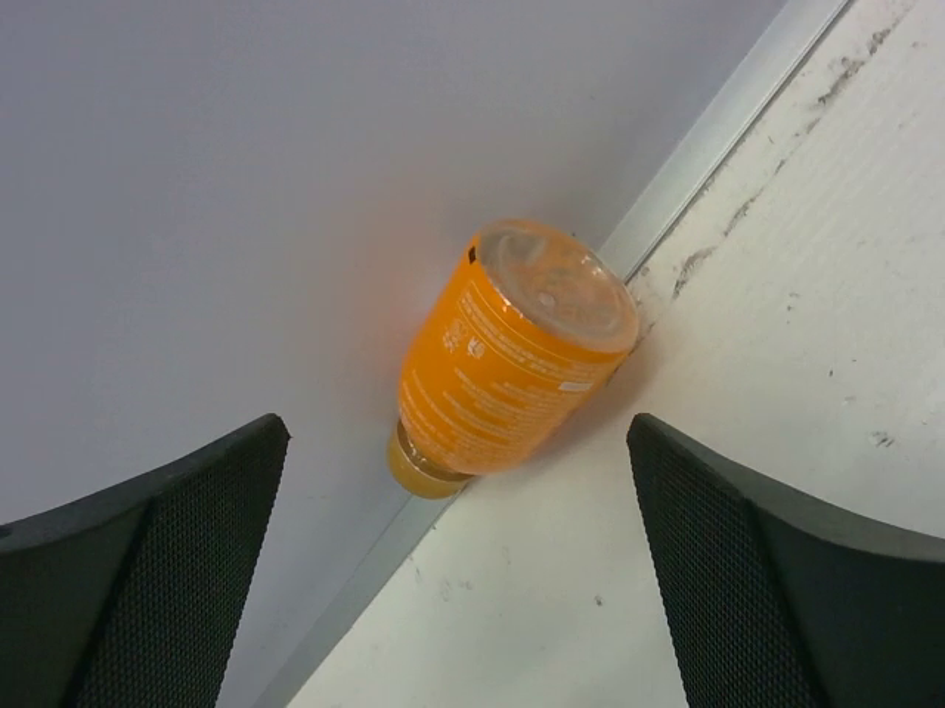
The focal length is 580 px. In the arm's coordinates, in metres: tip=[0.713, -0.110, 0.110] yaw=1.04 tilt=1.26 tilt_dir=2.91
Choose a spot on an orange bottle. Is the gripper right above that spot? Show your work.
Orange bottle: pixel (510, 356)
Going straight down, the gripper lands at: (611, 478)
Offset right in the picture ≈ 0.005 m (measured parallel to the ground, though from here the point appears left of the landing spot)
Offset up in the picture ≈ 0.031 m
Picture right, in the arm's axes = (cos(yaw), sin(yaw)) = (cos(1.04), sin(1.04)) = (0.506, 0.862)
Picture up, in the arm's axes = (-sin(yaw), cos(yaw)) = (-0.862, 0.506)
Move = offset right × picture right + offset up × picture up = 0.005 × (0.506, 0.862) + 0.031 × (-0.862, 0.506) = (-0.024, 0.020) m
New position = tip + move = (0.713, -0.110) + (-0.024, 0.020) = (0.689, -0.090) m
Length of the move = √((-0.024)² + 0.020²) = 0.031 m
Lined up (within 0.02 m)? 0.031 ≥ 0.02, so no
